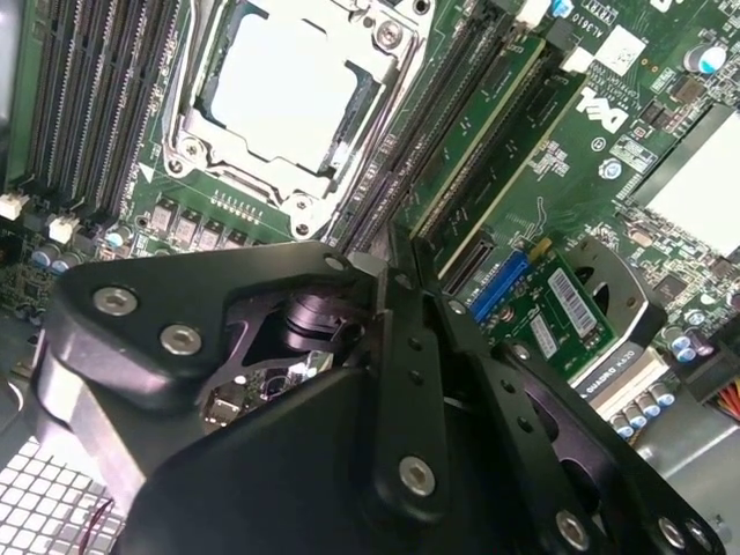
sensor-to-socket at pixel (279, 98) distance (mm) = 161
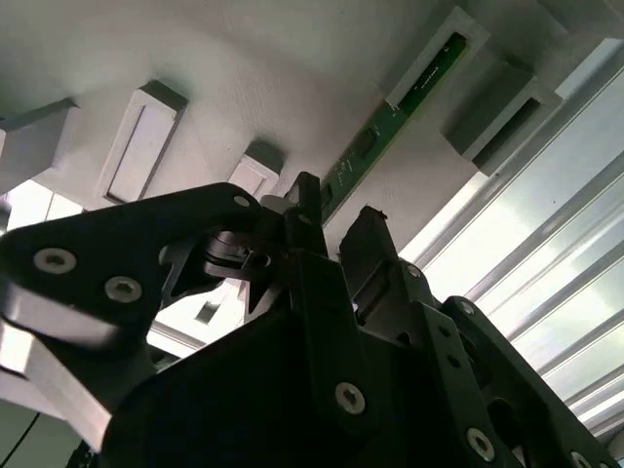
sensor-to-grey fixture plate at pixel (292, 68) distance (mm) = 151
